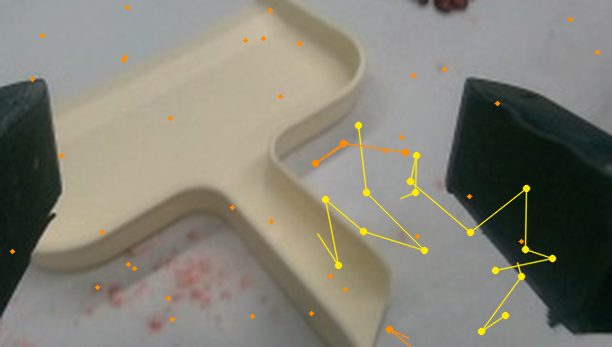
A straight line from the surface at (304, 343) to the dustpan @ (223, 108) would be 11.7 cm long.
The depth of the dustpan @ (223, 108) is 24.3 cm.
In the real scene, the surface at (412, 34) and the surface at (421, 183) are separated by 9.8 cm, point to point.
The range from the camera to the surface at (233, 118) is 23.9 cm.
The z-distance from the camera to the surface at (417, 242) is 19.6 cm.
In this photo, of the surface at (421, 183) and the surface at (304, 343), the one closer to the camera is the surface at (304, 343).
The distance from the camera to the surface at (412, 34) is 27.6 cm.
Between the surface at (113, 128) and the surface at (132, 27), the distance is 8.4 cm.
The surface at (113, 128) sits 23.6 cm from the camera.
